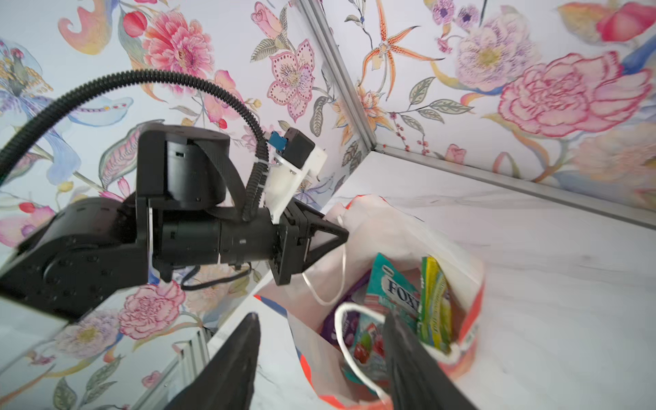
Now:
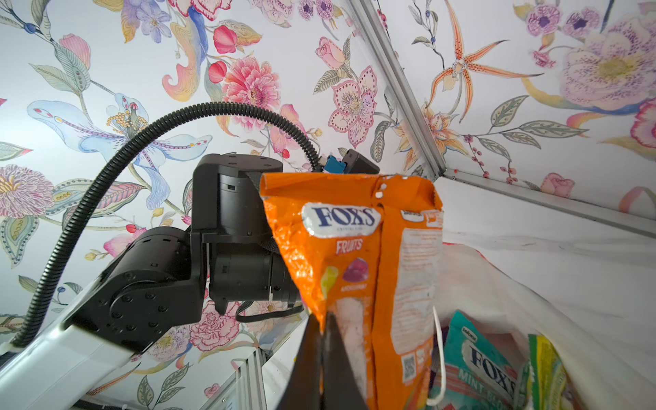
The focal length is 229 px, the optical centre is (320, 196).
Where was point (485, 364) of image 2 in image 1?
[399, 291]
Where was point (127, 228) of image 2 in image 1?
[21, 207]
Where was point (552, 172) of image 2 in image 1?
[452, 143]
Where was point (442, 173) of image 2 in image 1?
[373, 148]
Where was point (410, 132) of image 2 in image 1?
[345, 109]
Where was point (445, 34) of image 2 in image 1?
[372, 15]
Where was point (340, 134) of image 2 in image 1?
[280, 106]
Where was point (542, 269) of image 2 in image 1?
[443, 219]
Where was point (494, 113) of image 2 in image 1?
[411, 92]
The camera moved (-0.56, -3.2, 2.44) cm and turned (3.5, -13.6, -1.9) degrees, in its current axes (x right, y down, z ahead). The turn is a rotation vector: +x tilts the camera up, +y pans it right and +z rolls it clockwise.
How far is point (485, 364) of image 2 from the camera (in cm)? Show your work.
In image 1: (399, 291)
Lens distortion: small, but non-square pixels can throw off triangulation
Estimated depth ≈ 28.4 cm
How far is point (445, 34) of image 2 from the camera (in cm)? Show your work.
In image 1: (372, 15)
Lens distortion: small, but non-square pixels can throw off triangulation
Estimated depth ≈ 42.4 cm
